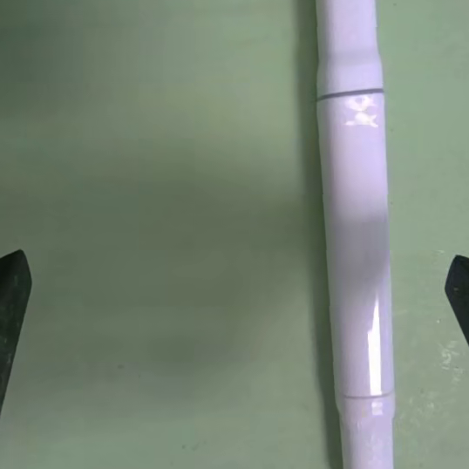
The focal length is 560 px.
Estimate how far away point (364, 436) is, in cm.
16.1
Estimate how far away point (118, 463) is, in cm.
17.6
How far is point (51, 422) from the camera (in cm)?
17.3
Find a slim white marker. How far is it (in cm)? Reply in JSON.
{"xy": [356, 258], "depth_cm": 15.3}
